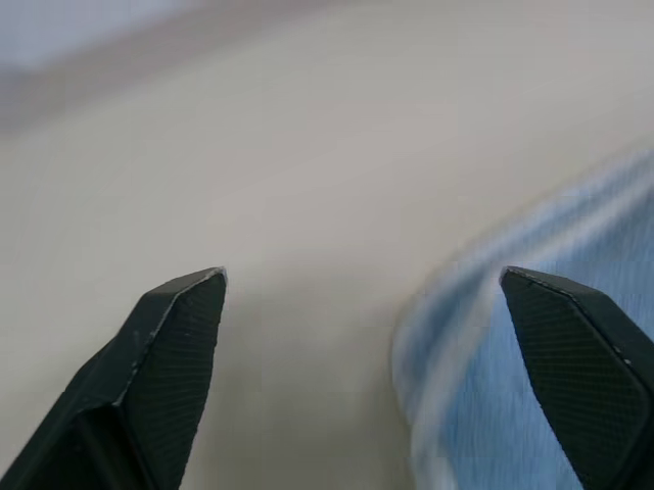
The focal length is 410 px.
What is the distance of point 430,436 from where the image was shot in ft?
0.40

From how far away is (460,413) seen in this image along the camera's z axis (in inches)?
4.92

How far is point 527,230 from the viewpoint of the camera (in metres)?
0.17

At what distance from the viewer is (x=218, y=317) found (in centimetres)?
9.7

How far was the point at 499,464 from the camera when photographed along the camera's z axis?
114mm

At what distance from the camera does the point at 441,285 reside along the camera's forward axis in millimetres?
159

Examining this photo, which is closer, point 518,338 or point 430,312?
point 518,338

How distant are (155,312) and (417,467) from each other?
0.09 meters

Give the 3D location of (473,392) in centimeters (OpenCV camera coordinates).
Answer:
(4.7, 4.6, 12.8)

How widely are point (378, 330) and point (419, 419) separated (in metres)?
0.04

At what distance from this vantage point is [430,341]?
144 mm

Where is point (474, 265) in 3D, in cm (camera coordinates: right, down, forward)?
(5.9, 0.7, 16.1)

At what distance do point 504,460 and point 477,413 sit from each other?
0.01 m

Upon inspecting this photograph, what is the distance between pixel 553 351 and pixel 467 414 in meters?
0.06

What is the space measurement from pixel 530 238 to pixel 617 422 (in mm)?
113

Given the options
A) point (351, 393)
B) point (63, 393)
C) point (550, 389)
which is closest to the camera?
point (63, 393)

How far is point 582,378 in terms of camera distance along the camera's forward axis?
7.0cm

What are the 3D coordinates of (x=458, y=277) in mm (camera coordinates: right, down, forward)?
(52, 12, 160)

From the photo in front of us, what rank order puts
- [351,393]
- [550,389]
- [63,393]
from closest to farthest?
[63,393], [550,389], [351,393]

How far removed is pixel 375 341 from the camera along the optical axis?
148 millimetres

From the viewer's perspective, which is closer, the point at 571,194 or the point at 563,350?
the point at 563,350
